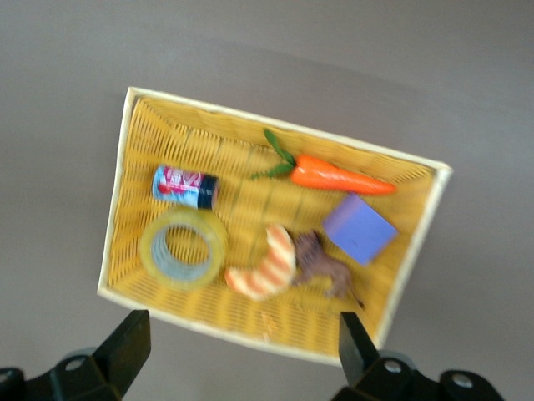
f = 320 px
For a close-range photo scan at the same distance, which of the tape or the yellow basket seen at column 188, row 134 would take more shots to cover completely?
the yellow basket
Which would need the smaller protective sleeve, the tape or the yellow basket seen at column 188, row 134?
the tape
